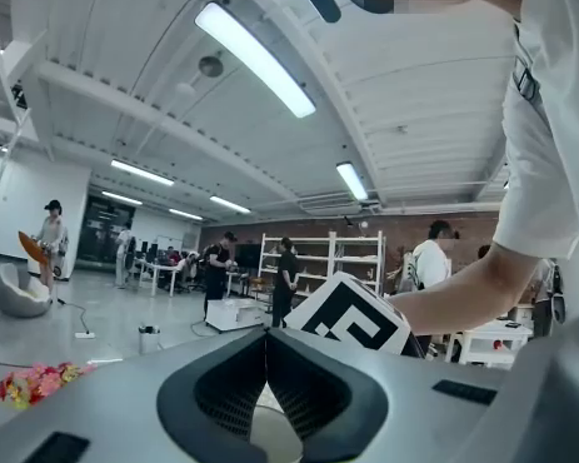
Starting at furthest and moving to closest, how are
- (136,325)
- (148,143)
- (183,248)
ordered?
(183,248) > (148,143) > (136,325)

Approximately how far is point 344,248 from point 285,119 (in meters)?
3.220

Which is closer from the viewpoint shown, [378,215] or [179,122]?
[179,122]

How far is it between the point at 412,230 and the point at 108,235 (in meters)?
8.007

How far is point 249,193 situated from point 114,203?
414.7 cm

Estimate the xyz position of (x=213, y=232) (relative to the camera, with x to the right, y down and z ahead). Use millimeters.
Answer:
(-2366, 17, 5573)

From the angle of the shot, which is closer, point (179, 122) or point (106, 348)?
point (106, 348)

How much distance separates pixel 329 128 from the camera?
2321 millimetres

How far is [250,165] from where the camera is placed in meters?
3.395

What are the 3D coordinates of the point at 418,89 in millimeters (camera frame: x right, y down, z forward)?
(1350, -1435, 1501)

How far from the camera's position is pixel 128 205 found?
4.525 metres

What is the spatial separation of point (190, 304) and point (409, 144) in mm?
5129

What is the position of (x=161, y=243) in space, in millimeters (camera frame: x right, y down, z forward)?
(-3857, 360, 4978)

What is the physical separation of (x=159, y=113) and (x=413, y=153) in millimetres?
3672

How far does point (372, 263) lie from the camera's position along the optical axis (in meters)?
3.970

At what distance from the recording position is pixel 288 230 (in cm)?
521.9

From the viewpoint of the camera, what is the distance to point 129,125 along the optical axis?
2111mm

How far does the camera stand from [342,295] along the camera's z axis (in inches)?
5.54

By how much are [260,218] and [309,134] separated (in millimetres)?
3376

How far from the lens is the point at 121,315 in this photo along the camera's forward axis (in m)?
2.189

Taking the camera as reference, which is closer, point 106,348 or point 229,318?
point 106,348

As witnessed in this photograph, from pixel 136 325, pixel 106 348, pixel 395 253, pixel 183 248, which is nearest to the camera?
pixel 106 348

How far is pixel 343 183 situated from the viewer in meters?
3.875
